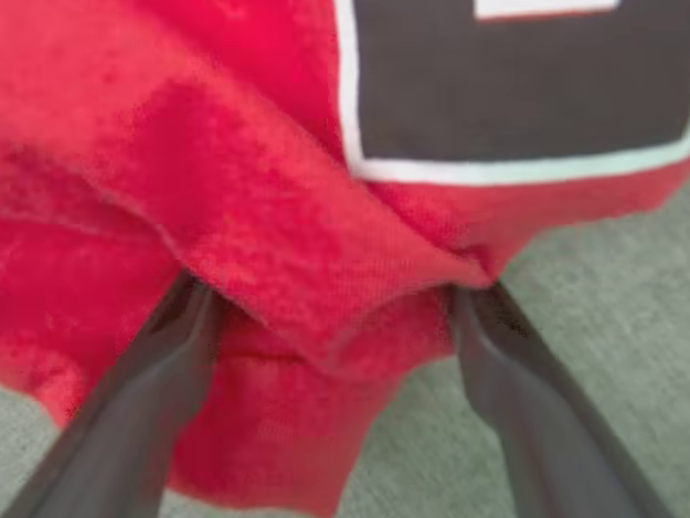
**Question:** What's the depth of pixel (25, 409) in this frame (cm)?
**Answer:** about 12.2 cm

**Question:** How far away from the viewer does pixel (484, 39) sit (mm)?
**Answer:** about 62 mm

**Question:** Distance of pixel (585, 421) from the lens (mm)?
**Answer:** about 71 mm

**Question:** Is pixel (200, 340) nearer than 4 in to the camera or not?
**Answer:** yep

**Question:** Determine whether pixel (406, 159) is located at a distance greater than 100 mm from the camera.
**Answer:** nope

